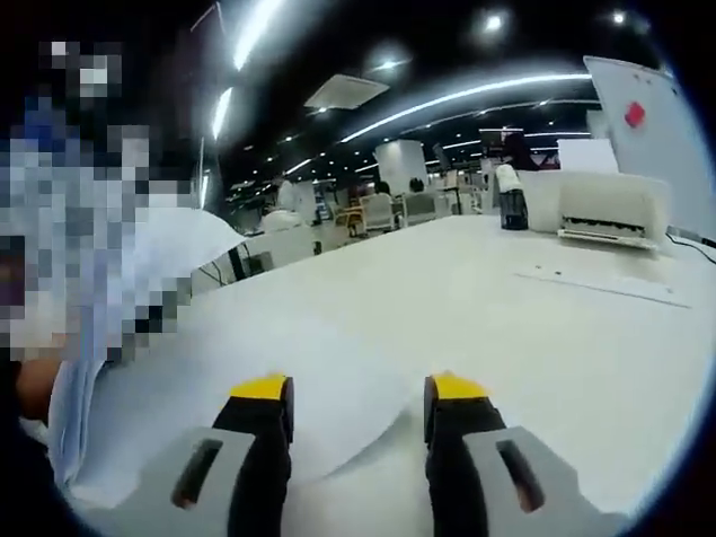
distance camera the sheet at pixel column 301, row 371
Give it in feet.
0.5 feet
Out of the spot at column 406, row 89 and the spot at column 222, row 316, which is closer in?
the spot at column 222, row 316
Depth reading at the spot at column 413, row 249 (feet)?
1.6 feet
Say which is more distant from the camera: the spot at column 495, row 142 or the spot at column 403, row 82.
the spot at column 403, row 82
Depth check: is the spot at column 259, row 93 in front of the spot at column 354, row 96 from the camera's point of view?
yes
